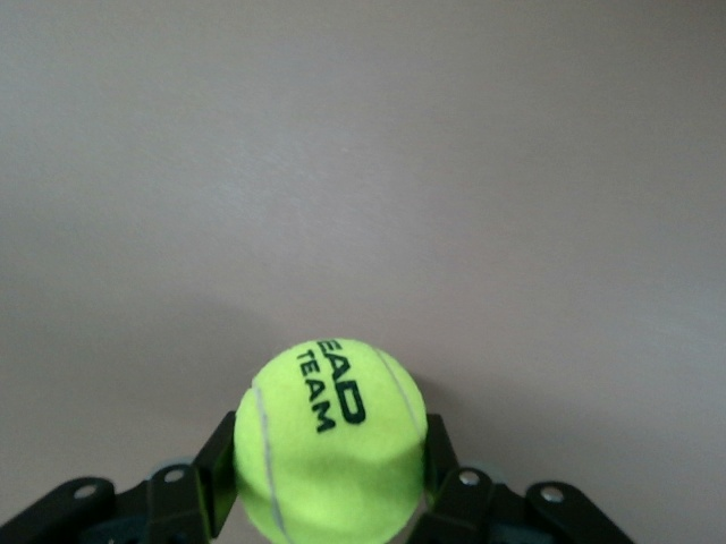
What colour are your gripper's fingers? Mostly black
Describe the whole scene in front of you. My two dark gripper fingers, with visible round metal fasteners, reach in from the bottom corners and grip a bright yellow-green ball with black lettering that includes the word TEAM. Behind it is a plain, softly lit grey-beige surface with faint shadows. No other objects are in view.
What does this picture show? A tennis ball is held between the two black fingers of my gripper in front of a plain greyish surface.
What depth does the camera see point (79, 217) at? In cm, please. Just the number. 24.1
Is point (708, 336) further away from the camera than the yellow-green tennis ball at (330, 436)? yes
